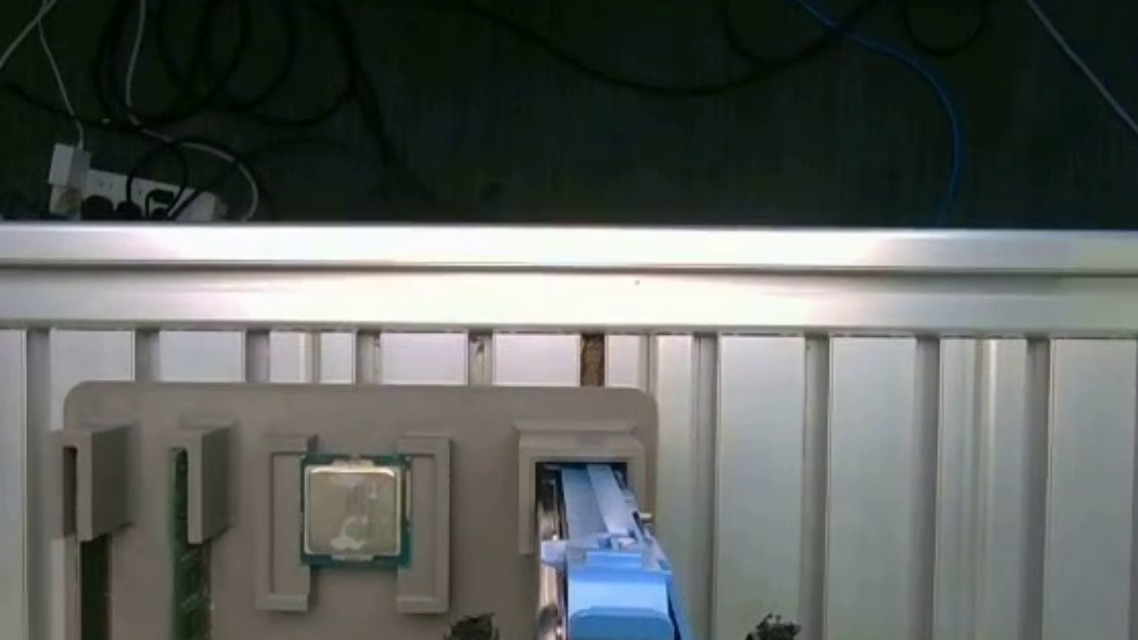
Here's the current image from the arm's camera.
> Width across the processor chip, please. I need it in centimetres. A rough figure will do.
3
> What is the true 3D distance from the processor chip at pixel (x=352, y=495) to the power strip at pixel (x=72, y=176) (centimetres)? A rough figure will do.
104
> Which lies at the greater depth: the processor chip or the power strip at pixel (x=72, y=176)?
power strip
